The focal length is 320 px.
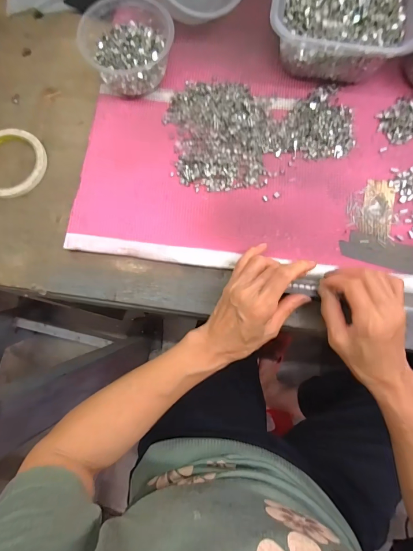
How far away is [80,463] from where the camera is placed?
1.041 ft

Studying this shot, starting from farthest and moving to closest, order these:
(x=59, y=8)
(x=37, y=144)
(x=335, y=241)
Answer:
(x=59, y=8)
(x=37, y=144)
(x=335, y=241)

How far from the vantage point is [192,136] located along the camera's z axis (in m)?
0.430

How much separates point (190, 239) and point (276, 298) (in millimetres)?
142

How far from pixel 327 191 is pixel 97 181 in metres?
0.295

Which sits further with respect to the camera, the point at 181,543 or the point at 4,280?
the point at 4,280

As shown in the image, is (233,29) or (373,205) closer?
(373,205)

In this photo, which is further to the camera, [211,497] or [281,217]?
[281,217]

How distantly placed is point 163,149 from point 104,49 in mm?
147

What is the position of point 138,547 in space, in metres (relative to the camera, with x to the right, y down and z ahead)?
(-0.049, 0.197, 0.229)

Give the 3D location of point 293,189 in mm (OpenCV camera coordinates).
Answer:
(109, -109, 413)

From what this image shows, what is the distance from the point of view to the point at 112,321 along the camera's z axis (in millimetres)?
1070

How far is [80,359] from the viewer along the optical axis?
29.41 inches

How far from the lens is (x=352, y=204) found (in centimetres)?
40.7

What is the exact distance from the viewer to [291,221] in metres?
0.406

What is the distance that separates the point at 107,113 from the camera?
1.449 feet

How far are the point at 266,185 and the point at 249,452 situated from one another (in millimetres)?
351

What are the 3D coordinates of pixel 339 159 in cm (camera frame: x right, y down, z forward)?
(17.1, -14.8, 42.0)

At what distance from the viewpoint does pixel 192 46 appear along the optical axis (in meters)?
0.451

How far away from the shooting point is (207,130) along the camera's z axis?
1.408ft

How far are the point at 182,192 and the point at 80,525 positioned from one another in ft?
1.152

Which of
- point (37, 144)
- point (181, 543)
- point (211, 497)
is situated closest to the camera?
point (181, 543)

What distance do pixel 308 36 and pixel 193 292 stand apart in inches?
13.55
